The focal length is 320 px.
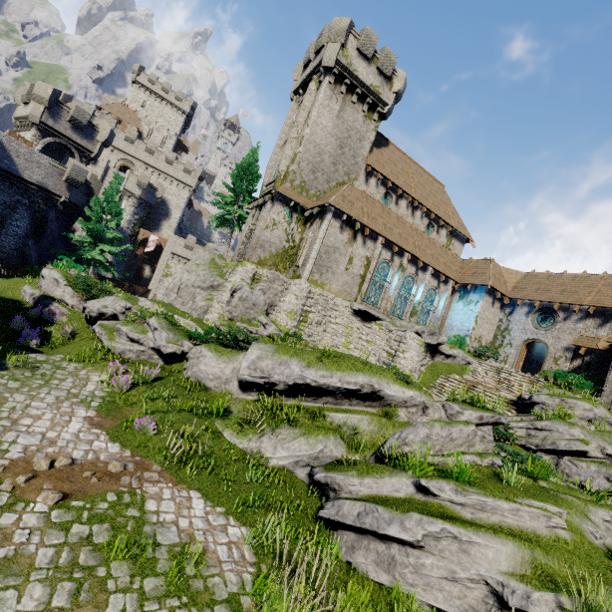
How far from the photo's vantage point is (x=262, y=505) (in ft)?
25.6

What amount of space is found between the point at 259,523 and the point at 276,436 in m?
3.10

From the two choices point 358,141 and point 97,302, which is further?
point 358,141

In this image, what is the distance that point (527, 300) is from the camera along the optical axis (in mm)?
26759

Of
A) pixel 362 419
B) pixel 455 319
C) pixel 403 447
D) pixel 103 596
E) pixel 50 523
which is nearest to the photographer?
pixel 103 596

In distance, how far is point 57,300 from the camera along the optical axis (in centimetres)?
1767

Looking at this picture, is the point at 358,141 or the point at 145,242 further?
the point at 145,242

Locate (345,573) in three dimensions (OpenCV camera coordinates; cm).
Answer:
(81, 549, 663)

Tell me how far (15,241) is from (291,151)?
24.0m

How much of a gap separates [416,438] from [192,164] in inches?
2211

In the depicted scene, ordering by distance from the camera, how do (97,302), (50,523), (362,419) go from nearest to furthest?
(50,523)
(362,419)
(97,302)

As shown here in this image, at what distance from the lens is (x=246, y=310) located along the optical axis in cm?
2148

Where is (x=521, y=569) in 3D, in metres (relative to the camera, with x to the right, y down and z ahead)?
(3.84, 4.68, 5.76)

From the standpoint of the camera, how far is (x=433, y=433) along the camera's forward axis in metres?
9.01

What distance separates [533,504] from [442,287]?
24.1 m

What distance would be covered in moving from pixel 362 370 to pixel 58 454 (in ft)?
29.5

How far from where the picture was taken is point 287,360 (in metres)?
11.9

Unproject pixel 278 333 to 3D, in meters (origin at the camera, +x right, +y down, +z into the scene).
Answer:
(-1.69, 1.66, 19.58)

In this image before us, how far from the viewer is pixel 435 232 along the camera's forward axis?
3182cm

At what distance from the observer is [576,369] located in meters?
22.7

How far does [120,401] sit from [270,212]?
682 inches

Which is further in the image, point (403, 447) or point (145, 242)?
point (145, 242)

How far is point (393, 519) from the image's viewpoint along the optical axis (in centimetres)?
646
